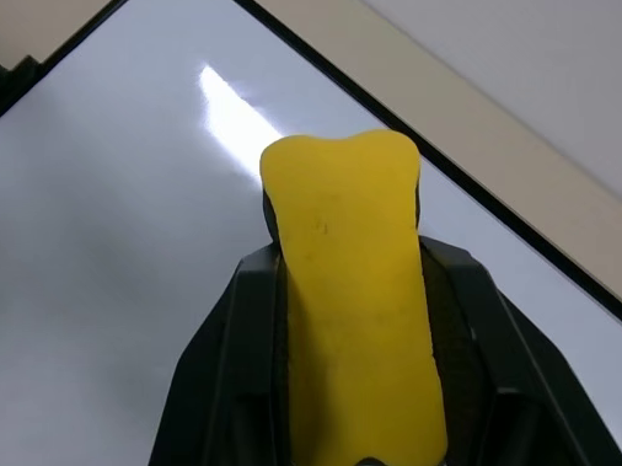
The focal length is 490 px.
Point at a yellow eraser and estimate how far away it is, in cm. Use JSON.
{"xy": [362, 374], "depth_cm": 8.2}
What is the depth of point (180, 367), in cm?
6.8
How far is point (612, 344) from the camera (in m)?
0.110
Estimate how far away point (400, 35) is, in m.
0.156
